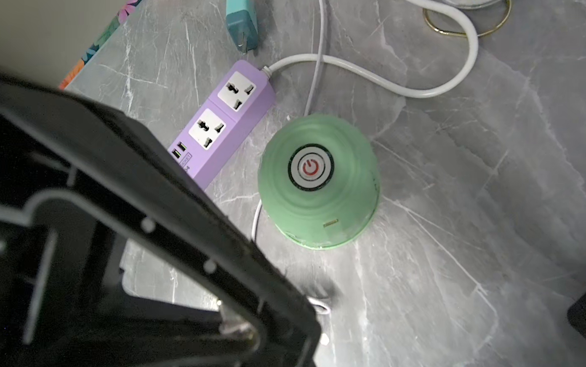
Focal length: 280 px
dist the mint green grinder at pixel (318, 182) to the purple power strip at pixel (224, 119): 165mm
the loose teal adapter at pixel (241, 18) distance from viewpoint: 320mm
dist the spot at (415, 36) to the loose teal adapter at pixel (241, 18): 184mm
